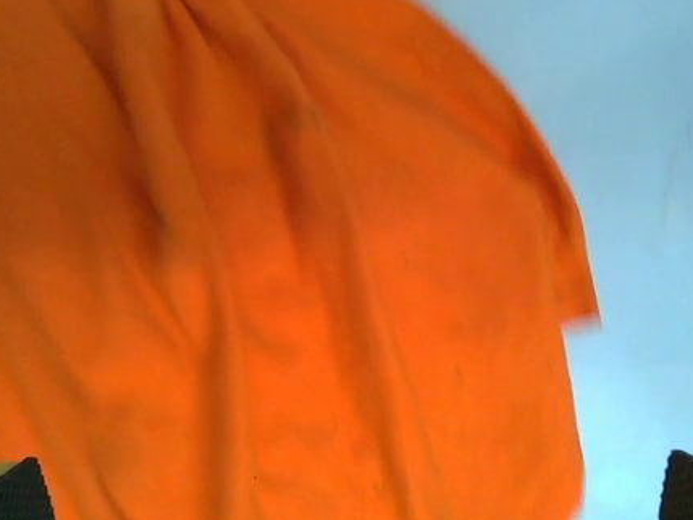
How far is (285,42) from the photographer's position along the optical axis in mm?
304

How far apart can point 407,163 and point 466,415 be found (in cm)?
12.9

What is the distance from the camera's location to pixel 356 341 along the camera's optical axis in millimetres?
295

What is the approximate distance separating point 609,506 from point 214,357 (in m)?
0.23

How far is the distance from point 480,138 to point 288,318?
0.486ft

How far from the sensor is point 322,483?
0.28m

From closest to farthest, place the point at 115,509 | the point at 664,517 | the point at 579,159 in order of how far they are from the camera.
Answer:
the point at 664,517 < the point at 115,509 < the point at 579,159

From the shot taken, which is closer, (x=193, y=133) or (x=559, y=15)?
(x=193, y=133)

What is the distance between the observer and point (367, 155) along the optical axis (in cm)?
31.2

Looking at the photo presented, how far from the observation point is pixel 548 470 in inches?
12.96

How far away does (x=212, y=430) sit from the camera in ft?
0.86

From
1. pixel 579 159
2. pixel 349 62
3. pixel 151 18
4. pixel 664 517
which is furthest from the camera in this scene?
pixel 579 159

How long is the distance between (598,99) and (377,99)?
160mm

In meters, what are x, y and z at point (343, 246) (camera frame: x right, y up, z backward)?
(-0.002, 0.006, -0.299)

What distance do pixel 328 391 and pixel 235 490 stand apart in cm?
5.8

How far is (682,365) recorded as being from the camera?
38.7 cm

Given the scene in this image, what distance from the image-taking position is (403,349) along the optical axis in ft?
1.00

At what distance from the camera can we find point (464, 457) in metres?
0.31

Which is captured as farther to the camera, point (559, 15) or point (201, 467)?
point (559, 15)

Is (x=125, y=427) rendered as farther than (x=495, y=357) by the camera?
No

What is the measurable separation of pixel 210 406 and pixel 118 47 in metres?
0.16

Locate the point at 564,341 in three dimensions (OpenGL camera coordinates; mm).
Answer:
(119, -45, -349)

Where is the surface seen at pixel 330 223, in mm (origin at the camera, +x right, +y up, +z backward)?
(-8, 17, -298)
